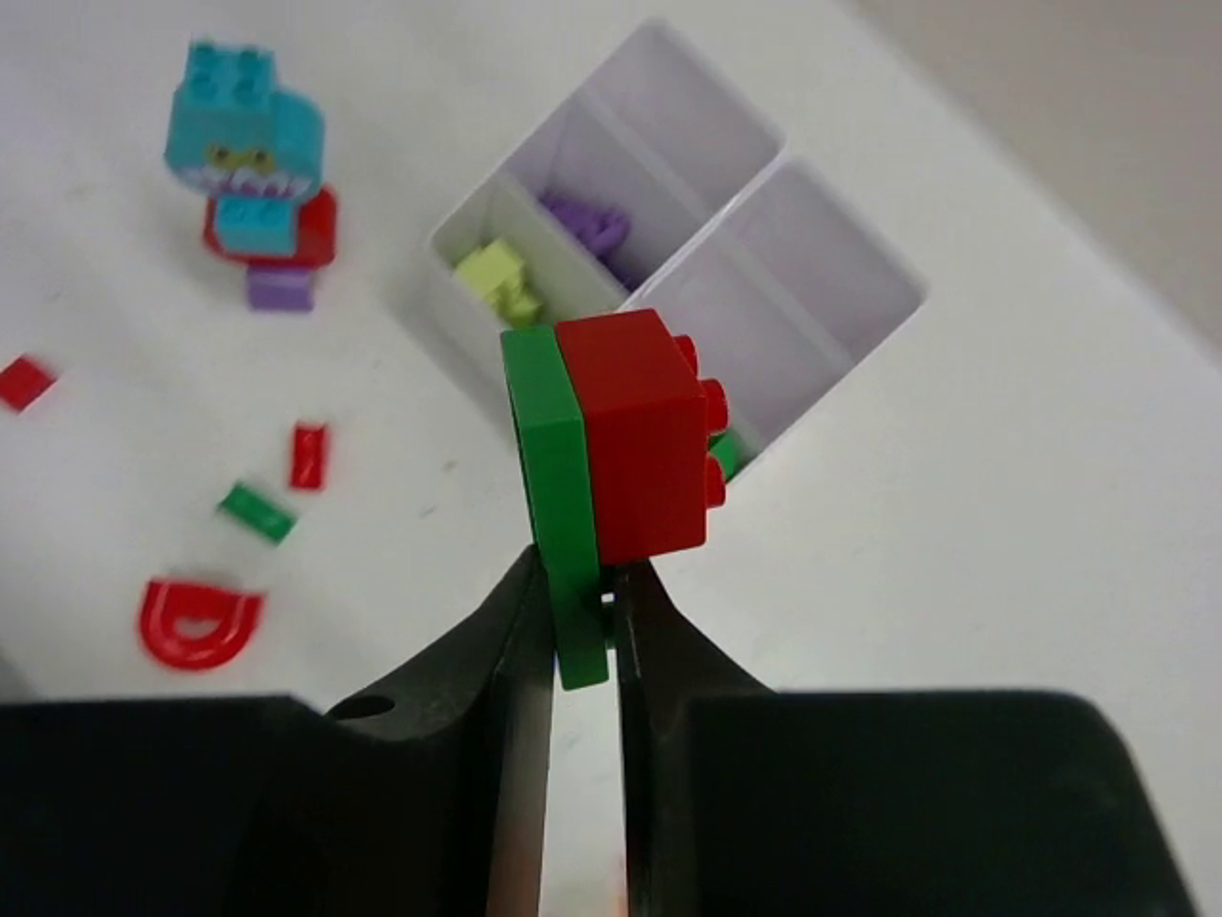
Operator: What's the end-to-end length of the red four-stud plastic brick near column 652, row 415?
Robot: roughly 4.4 centimetres
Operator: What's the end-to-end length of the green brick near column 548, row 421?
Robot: roughly 6.7 centimetres
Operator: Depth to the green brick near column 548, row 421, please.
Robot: roughly 11.3 centimetres
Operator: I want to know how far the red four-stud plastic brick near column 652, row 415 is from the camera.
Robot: roughly 11.6 centimetres
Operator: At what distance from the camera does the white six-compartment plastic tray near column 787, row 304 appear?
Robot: roughly 35.2 centimetres
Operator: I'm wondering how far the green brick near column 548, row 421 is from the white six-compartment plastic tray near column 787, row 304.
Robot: roughly 26.4 centimetres
